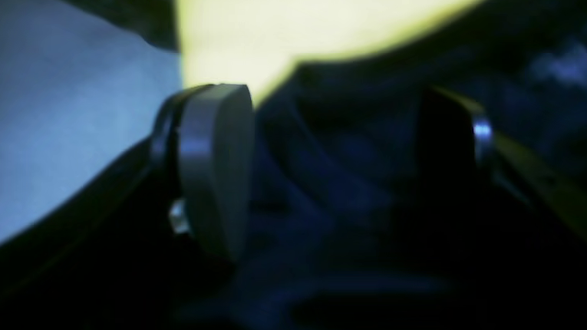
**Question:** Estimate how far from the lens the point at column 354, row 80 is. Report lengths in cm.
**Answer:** 18.7 centimetres

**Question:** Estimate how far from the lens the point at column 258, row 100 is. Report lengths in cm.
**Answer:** 20.7 centimetres

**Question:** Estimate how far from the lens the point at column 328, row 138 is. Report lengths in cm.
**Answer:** 18.0 centimetres

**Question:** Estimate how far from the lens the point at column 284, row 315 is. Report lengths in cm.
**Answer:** 16.3 centimetres

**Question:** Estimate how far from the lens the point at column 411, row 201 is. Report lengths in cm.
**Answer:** 15.9 centimetres

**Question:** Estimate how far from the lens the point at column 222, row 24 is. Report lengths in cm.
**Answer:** 22.2 centimetres

